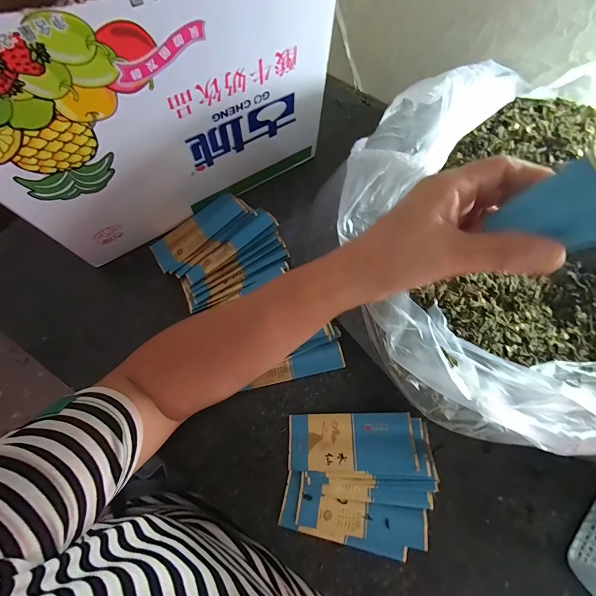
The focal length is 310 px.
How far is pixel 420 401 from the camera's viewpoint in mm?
251

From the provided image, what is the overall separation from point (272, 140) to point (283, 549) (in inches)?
18.01

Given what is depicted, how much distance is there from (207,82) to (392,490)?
42.8cm

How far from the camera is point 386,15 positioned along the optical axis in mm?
420

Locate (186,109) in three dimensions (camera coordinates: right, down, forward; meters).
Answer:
(-0.105, -0.177, 0.290)

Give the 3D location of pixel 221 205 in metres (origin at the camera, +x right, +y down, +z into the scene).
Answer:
(-0.101, -0.122, 0.405)

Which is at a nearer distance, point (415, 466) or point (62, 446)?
point (62, 446)

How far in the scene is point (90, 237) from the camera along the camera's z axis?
13.86 inches

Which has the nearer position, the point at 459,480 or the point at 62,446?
the point at 62,446

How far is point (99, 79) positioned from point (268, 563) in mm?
477

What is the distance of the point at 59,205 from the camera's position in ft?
0.98

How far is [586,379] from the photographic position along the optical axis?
25.0cm

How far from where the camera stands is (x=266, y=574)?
1.009 feet

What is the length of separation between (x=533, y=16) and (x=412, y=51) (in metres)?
0.13

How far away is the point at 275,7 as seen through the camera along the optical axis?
26.0cm

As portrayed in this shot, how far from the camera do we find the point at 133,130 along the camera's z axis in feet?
0.91

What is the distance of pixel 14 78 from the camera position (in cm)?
20.0

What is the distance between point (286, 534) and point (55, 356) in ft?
1.09

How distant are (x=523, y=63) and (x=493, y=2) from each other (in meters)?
0.07

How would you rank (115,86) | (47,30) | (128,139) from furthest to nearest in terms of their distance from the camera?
(128,139)
(115,86)
(47,30)

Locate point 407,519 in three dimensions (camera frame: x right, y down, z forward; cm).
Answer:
(11.0, 22.3, 30.9)

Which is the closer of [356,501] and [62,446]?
[62,446]

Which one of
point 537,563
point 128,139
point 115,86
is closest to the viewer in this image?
point 115,86
